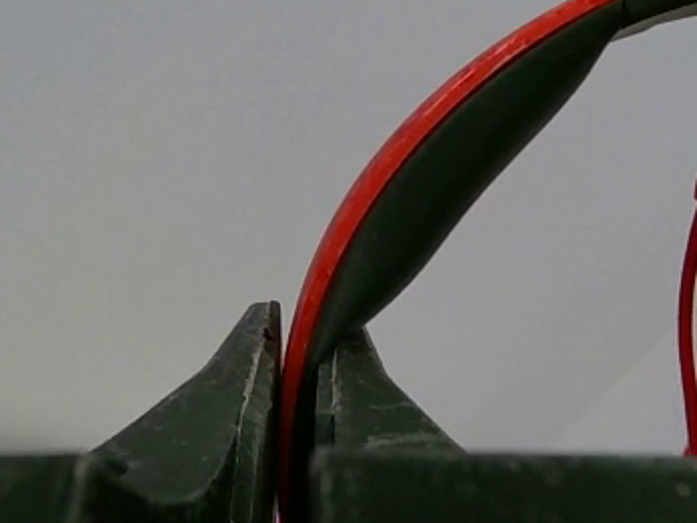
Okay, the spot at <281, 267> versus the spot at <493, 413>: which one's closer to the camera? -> spot at <281, 267>
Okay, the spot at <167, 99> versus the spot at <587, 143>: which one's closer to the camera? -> spot at <167, 99>
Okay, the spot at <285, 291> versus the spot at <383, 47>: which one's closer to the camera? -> spot at <383, 47>
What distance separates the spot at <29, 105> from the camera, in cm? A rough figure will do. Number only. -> 47
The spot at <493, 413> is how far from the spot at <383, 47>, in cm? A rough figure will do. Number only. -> 47
